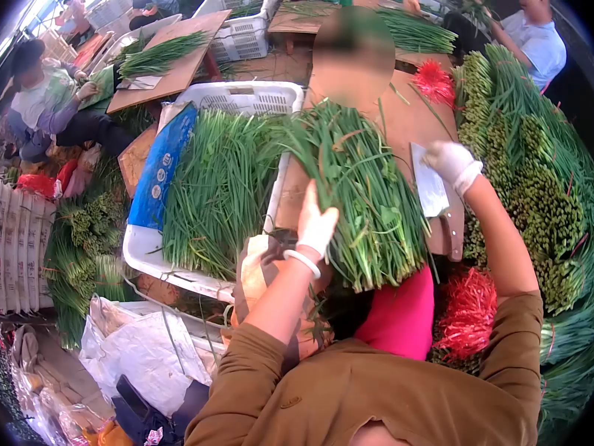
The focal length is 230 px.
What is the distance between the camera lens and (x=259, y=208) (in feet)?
2.268

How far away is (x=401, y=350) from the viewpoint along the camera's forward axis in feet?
1.254

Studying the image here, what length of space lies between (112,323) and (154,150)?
0.588 metres

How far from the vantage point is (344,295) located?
0.650 m

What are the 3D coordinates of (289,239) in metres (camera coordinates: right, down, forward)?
(-0.016, 0.037, 0.511)

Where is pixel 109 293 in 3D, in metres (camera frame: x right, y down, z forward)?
(-0.822, 0.309, 0.715)

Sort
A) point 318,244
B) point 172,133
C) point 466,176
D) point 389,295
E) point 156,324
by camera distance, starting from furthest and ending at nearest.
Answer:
point 172,133
point 156,324
point 389,295
point 318,244
point 466,176

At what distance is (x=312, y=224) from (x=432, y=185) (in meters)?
0.325

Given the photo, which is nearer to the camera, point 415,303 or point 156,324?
point 415,303

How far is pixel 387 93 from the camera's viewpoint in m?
0.558

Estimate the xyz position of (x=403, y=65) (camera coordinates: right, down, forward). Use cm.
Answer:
(60.0, -87.4, 94.4)

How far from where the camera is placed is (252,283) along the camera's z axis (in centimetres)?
40.2

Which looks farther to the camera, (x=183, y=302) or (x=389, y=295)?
(x=183, y=302)

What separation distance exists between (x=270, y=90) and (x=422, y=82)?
0.505m

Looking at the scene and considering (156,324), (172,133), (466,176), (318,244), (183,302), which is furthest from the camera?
(183,302)

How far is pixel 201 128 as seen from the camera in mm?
731

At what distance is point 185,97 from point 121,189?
70.8 cm

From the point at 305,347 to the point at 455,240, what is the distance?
1.349ft

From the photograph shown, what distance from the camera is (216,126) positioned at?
73.9 cm

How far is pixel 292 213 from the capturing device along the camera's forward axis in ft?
1.635

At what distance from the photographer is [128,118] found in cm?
86.0

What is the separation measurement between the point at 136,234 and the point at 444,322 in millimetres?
922

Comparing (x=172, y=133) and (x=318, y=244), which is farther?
(x=172, y=133)
